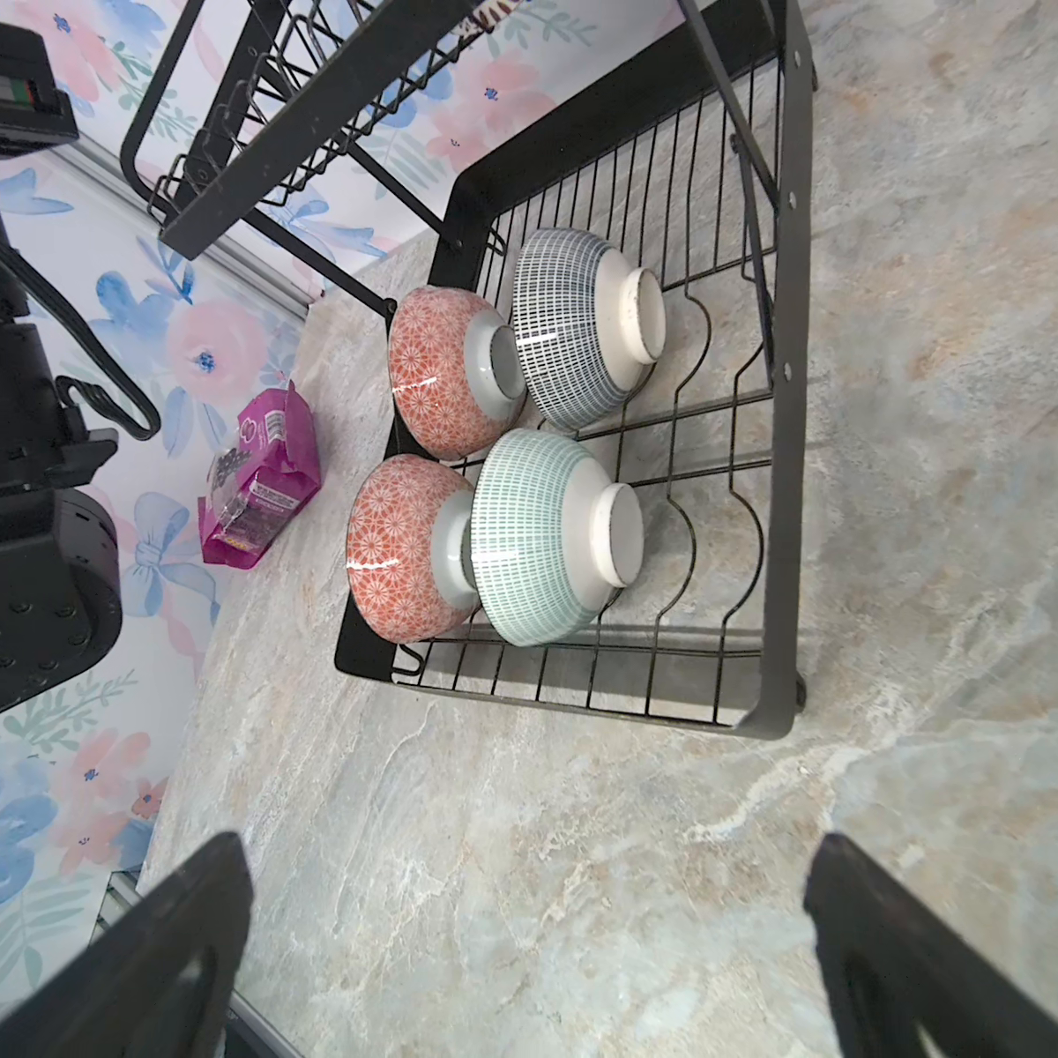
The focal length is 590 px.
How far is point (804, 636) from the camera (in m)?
0.29
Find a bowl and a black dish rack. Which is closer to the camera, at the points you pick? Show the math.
Bowl: at (557, 523), depth ≈ 28.8 cm
Black dish rack: at (669, 163), depth ≈ 45.2 cm
Depths: 28.8 < 45.2
Closer: bowl
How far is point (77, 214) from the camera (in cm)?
69.7
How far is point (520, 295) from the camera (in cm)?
33.0
